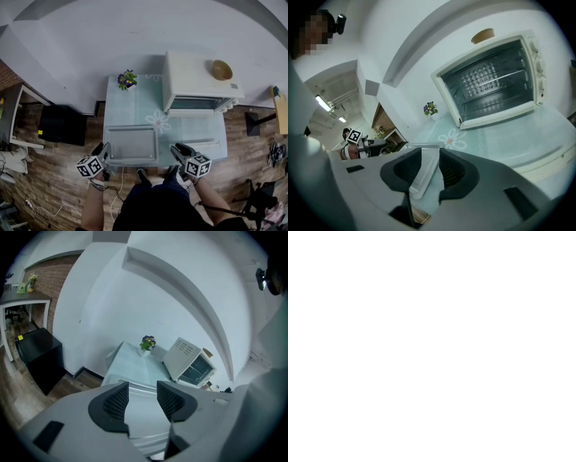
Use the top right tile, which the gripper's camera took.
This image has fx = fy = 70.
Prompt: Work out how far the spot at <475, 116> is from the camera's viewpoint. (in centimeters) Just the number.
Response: 27

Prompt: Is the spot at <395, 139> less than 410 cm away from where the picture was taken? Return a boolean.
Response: true

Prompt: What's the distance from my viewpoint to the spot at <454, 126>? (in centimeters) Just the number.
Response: 35

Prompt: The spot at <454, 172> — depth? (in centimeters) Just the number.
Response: 6

